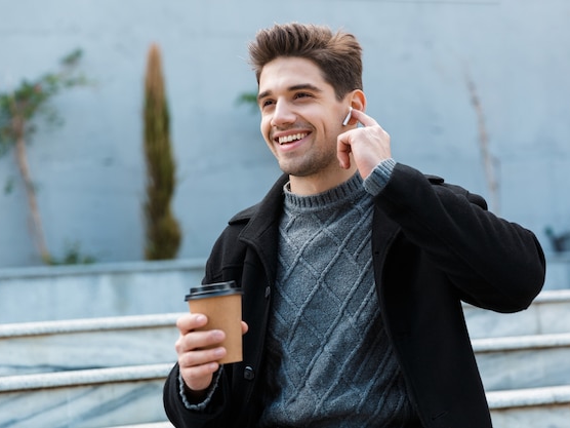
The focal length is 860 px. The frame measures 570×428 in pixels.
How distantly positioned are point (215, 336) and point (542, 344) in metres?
2.79

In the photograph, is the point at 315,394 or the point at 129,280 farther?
the point at 129,280

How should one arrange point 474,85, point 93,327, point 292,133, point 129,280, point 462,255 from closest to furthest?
point 462,255 → point 292,133 → point 93,327 → point 129,280 → point 474,85

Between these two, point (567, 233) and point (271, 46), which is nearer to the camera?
point (271, 46)

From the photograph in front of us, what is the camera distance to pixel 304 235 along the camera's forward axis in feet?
7.62

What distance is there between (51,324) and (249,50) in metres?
2.25

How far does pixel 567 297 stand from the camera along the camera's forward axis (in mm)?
4782

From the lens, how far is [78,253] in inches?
330

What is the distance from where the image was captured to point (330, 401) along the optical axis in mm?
2087

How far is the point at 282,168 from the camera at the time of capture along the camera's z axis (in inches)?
89.4

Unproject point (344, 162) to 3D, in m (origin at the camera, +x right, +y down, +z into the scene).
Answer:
(0.15, -0.13, 2.09)

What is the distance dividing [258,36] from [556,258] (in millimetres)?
6444

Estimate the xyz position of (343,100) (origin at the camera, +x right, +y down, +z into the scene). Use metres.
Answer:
(0.16, -0.31, 2.36)

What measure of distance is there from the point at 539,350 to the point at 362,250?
2.33 metres

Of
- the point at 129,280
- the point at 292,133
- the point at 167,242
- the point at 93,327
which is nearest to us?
the point at 292,133

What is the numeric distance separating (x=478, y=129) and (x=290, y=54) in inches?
300

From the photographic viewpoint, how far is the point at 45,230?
8.36 metres

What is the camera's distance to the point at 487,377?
4123mm

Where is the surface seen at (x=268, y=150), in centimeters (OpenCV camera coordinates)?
(-18, -67, 906)

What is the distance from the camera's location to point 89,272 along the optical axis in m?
6.89

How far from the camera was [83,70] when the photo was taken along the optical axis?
28.2 ft

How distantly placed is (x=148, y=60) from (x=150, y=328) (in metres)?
4.76

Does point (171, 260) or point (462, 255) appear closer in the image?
point (462, 255)
